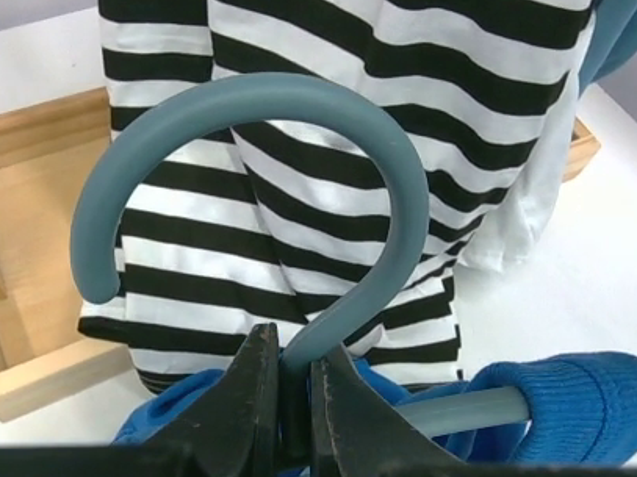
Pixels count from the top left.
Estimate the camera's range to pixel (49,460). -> 1.3 inches.
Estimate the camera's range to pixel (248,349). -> 4.8 inches.
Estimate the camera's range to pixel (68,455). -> 1.3 inches.
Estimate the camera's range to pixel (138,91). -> 15.8 inches.
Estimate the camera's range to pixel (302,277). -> 16.8 inches.
